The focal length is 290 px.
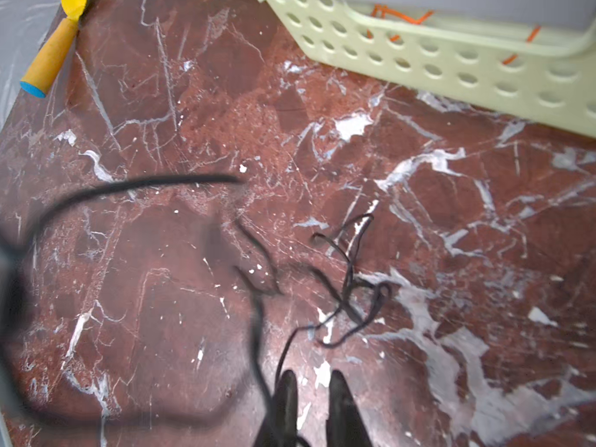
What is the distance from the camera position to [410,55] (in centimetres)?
12.3

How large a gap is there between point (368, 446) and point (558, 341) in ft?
0.299

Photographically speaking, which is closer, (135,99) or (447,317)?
(447,317)

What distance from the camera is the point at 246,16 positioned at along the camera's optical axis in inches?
9.10

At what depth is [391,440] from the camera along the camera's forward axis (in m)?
0.127

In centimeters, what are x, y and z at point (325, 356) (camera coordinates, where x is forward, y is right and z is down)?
(14.8, 1.4, 6.2)

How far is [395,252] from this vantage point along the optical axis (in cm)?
14.1

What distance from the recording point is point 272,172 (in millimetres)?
187

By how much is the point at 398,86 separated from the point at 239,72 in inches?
4.90

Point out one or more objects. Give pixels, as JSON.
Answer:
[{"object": "black cable", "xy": [348, 269]}]

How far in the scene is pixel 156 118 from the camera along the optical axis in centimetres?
26.3

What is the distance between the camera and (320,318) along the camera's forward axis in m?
0.153

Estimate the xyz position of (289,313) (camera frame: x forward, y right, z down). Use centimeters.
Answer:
(16.2, -0.5, 4.6)

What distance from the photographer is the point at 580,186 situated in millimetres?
111

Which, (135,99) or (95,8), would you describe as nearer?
(135,99)

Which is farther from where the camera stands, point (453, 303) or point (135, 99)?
point (135, 99)

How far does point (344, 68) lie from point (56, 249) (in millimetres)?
317

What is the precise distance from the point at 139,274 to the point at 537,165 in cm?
25.5
